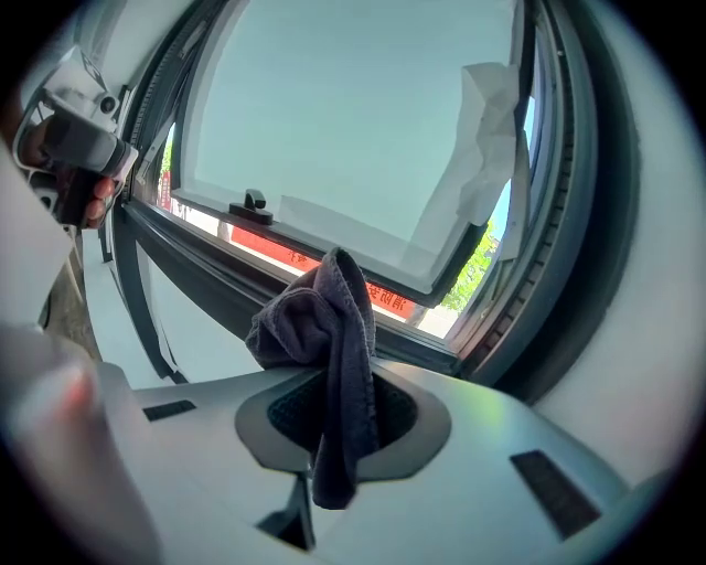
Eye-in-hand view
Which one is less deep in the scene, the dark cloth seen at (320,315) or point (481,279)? dark cloth seen at (320,315)
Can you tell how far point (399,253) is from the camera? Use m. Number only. 0.29
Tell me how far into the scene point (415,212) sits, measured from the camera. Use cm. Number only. 25
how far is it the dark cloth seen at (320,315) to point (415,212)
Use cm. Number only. 24
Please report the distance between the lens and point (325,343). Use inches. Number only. 4
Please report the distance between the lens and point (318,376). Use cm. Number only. 8
